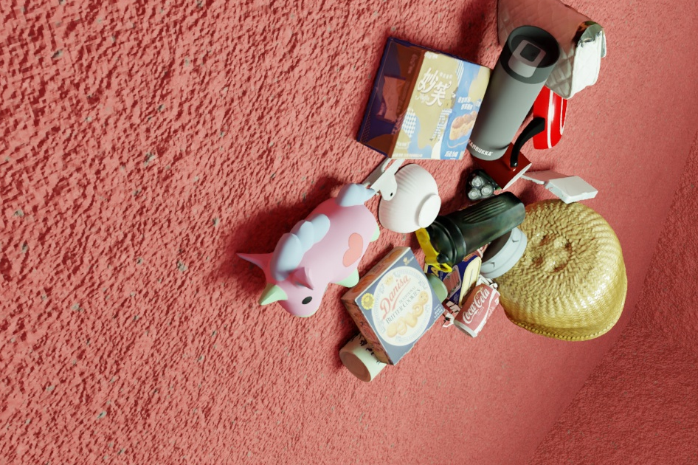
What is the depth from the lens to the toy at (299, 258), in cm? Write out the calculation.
Edges: (259, 303), (379, 226)
Physical size parallel to the image plane ~ 19.1 cm
Size in pixels = sqrt((379 - 259)**2 + (303 - 226)**2) = 143 px
Focal length ~ 680 px
Depth = focal length * physical size / size in pixels = 680 * 19.1 / 143 = 90.8 cm
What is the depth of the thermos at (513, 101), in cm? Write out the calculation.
Edges: (543, 29), (473, 155)
Physical size parallel to the image plane ~ 23.6 cm
Size in pixels = sqrt((543 - 473)**2 + (155 - 29)**2) = 144 px
Depth = focal length * physical size / size in pixels = 680 * 23.6 / 144 = 111.4 cm
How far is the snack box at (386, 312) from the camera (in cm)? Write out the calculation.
Edges: (371, 268), (417, 341)
Physical size parallel to the image plane ~ 14.8 cm
Size in pixels = sqrt((417 - 371)**2 + (341 - 268)**2) = 86 px
Depth = focal length * physical size / size in pixels = 680 * 14.8 / 86 = 117.0 cm
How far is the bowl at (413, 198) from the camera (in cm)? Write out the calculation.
Edges: (409, 163), (409, 233)
Physical size parallel to the image plane ~ 11.3 cm
Size in pixels = 233 - 163 = 70 px
Depth = focal length * physical size / size in pixels = 680 * 11.3 / 70 = 109.8 cm
